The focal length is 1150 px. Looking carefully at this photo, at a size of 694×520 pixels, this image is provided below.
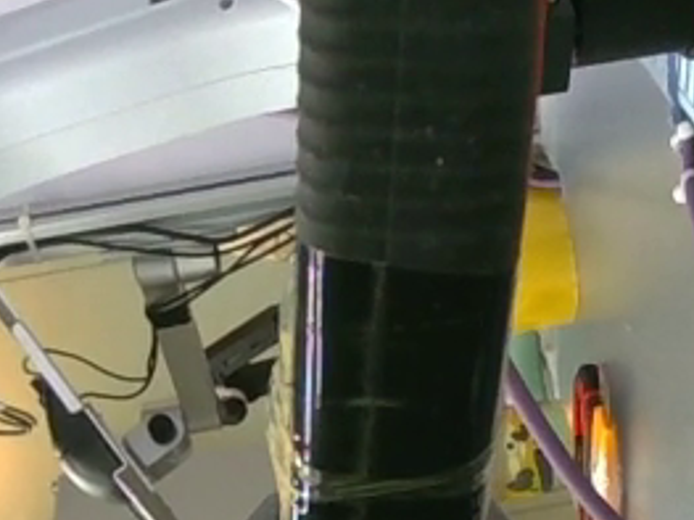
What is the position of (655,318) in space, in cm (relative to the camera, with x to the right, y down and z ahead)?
(16.9, 3.2, 61.8)

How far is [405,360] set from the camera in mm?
89

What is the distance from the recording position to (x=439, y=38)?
0.082 meters

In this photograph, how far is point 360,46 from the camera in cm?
8.3

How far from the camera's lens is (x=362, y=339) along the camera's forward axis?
8.8 cm

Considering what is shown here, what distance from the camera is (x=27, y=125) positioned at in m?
0.434

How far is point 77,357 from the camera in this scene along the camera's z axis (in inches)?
36.29

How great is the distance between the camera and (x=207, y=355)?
3.101ft

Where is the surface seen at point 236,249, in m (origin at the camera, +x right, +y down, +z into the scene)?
(-0.080, -0.006, 0.841)

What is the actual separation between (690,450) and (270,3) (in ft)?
1.098

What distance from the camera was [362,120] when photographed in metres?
0.084

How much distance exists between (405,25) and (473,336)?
0.024 m

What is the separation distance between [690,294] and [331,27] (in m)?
0.503

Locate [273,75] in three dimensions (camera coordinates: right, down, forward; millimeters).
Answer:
(-27, -67, 432)

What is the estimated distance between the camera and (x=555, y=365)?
2.993 ft
